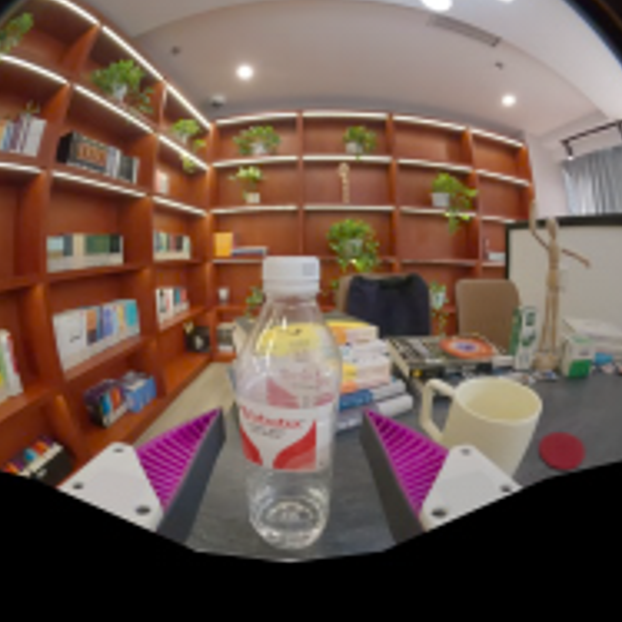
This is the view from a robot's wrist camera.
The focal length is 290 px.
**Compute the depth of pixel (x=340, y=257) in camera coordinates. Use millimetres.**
about 2216 millimetres

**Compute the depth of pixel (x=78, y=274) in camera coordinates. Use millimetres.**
about 970 millimetres

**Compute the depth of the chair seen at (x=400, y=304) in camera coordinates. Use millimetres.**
about 1052 millimetres

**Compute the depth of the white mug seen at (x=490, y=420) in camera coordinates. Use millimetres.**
about 167 millimetres

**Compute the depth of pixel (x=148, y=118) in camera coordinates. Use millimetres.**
about 1337 millimetres

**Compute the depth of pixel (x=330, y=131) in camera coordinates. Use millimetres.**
about 2223 millimetres

